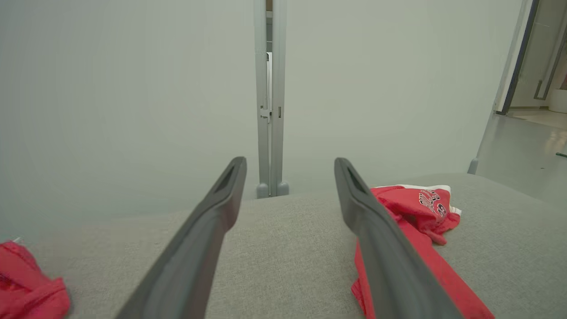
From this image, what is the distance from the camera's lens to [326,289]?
0.25 meters

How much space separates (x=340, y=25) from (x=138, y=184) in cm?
75.6

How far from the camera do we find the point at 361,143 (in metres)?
0.79

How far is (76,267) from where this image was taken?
10.73 inches

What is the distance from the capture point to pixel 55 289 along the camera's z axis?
0.703 ft

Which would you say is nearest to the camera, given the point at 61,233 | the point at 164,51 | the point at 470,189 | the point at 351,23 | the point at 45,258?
the point at 45,258

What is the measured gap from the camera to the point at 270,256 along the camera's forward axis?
0.973 ft

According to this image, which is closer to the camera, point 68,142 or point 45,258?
point 45,258

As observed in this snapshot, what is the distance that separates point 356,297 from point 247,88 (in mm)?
553

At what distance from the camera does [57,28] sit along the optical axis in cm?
45.6

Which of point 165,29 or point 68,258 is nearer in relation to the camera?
point 68,258

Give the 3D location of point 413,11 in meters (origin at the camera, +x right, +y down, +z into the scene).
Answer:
(0.408, -0.466, 0.654)

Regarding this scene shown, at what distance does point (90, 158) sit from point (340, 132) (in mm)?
746

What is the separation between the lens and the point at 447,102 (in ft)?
2.70

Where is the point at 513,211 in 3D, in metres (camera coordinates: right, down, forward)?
(0.445, 0.102, 0.407)

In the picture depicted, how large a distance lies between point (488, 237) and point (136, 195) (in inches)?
32.67

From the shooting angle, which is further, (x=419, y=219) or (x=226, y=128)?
(x=226, y=128)

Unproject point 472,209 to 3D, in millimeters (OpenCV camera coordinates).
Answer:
(358, 96, 408)

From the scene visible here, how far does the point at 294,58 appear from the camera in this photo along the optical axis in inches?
24.41

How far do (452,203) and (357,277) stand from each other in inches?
11.65

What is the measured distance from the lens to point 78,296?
236 mm

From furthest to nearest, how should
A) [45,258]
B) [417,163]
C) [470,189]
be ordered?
1. [417,163]
2. [470,189]
3. [45,258]

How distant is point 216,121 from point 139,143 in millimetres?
219
